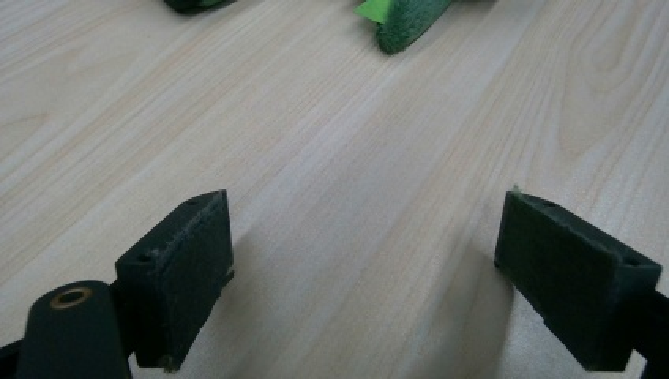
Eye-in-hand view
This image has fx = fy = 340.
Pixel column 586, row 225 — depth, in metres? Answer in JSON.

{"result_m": 0.067}

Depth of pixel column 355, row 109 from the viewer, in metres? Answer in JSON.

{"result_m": 0.131}

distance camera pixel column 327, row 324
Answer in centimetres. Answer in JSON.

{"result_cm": 9.5}

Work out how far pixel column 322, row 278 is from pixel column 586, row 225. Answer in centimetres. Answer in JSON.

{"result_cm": 6.6}

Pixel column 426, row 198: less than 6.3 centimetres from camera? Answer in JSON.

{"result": false}

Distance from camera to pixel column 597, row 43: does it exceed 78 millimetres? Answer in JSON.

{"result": true}

